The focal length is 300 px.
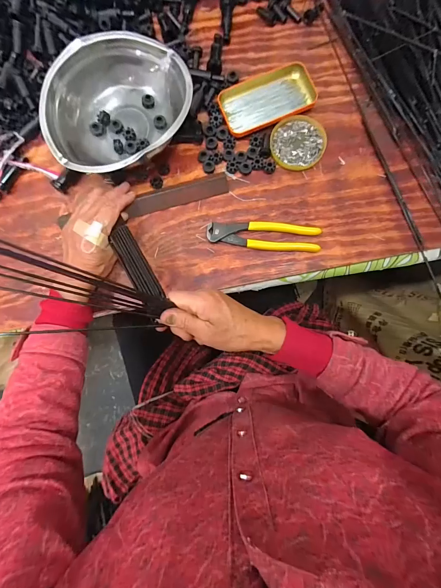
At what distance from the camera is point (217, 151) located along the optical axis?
46.2 cm

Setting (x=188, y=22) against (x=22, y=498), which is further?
(x=188, y=22)

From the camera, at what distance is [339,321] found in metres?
1.043

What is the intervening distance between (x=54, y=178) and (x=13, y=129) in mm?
115

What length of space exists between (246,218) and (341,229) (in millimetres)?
145

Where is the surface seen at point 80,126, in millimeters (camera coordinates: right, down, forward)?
(-212, -253, 449)

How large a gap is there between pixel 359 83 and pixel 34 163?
54.0 cm

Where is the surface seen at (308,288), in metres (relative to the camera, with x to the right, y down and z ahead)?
(0.360, -0.023, 1.211)

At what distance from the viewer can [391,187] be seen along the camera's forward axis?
0.449 meters

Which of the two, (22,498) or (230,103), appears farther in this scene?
(230,103)

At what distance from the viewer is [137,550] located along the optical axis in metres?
0.209

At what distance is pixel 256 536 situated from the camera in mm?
192

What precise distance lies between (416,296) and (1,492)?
98.6 cm

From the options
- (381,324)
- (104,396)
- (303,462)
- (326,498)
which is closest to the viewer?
(326,498)

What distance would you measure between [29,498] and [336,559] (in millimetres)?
250

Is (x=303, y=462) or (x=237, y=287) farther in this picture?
(x=237, y=287)

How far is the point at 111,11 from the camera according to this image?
0.488m

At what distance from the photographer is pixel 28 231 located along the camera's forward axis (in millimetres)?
478

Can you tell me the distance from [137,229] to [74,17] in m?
0.379

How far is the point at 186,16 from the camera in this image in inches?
19.60

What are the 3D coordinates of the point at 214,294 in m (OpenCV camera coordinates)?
(-0.007, 0.000, 0.343)

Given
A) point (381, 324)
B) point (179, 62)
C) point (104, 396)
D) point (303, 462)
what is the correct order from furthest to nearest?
point (104, 396) > point (381, 324) > point (179, 62) > point (303, 462)

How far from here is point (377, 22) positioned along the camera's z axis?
0.470 m
